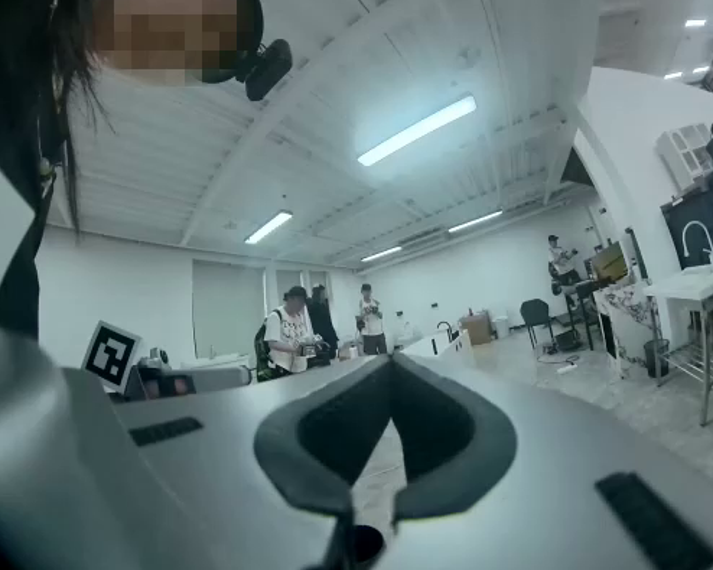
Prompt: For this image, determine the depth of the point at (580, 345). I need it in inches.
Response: 78.0 in

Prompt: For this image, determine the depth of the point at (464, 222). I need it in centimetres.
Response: 402.8 cm

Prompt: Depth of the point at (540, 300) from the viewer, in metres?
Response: 2.554 m

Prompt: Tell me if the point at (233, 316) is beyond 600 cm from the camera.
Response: no

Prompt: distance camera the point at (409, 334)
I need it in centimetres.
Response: 549.7 cm

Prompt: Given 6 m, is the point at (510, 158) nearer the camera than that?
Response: yes

